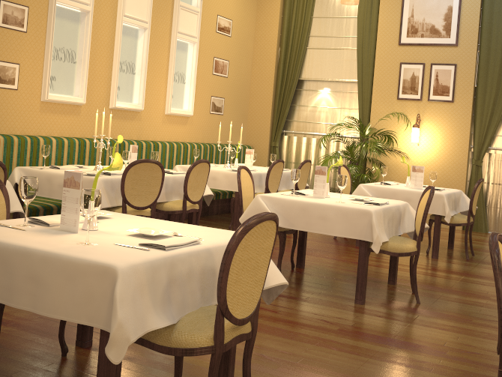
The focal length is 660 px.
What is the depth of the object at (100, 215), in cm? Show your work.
Opposite edges: (80, 214), (111, 215)
Physical span ≈ 16.4 cm
Apparent span = √((111 - 80)² + (215 - 214)²) = 31 px
Distance = focal length × physical span / apparent span = 660 × 16.4 / 31 = 349.2 cm
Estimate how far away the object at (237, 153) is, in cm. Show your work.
Opposite edges: (240, 141), (234, 169)
Physical span ≈ 40.5 cm
Apparent span = √((240 - 234)² + (169 - 141)²) = 29 px
Distance = focal length × physical span / apparent span = 660 × 40.5 / 29 = 921.7 cm
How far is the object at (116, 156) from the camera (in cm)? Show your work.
Opposite edges: (121, 135), (112, 170)
Physical span ≈ 38.1 cm
Apparent span = √((121 - 112)² + (170 - 135)²) = 36 px
Distance = focal length × physical span / apparent span = 660 × 38.1 / 36 = 698.5 cm
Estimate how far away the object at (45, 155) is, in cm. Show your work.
Opposite edges: (44, 144), (44, 168)
Physical span ≈ 23.1 cm
Apparent span = 168 - 144 = 24 px
Distance = focal length × physical span / apparent span = 660 × 23.1 / 24 = 635.3 cm
